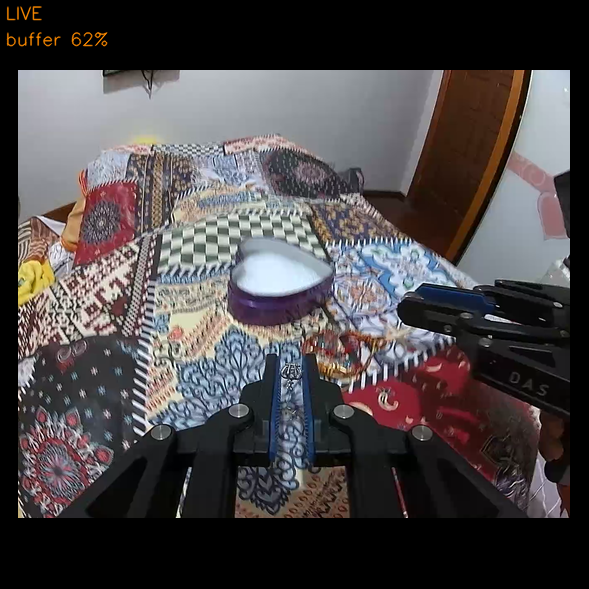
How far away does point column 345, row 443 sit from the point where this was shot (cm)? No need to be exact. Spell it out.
seven centimetres
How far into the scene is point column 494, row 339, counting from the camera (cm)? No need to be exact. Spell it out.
nine centimetres
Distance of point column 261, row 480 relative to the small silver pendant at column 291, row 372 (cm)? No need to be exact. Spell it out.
eight centimetres
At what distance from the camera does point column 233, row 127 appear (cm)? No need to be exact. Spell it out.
one hundred twenty centimetres
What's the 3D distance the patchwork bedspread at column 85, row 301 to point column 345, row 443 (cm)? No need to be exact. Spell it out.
twenty-eight centimetres
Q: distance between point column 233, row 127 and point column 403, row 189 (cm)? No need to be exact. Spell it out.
one hundred sixty centimetres
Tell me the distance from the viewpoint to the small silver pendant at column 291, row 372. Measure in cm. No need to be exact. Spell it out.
eighteen centimetres
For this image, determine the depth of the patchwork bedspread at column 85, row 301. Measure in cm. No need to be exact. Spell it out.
twenty-one centimetres
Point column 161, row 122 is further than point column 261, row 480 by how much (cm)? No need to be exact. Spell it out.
eighty-seven centimetres
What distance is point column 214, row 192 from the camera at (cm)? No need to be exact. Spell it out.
fifty centimetres
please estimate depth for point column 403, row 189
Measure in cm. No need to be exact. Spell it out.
two hundred five centimetres
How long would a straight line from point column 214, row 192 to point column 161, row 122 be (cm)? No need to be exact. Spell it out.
one hundred one centimetres
